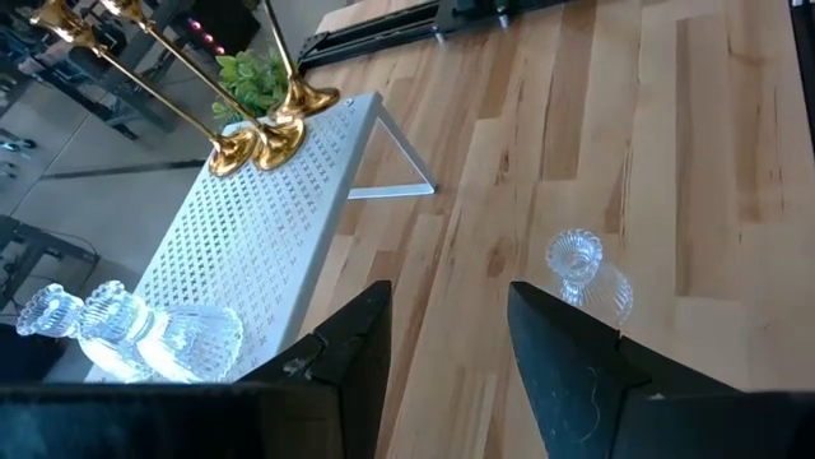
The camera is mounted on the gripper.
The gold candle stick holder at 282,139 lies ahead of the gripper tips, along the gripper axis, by 32 cm.
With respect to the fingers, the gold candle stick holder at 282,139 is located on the left.
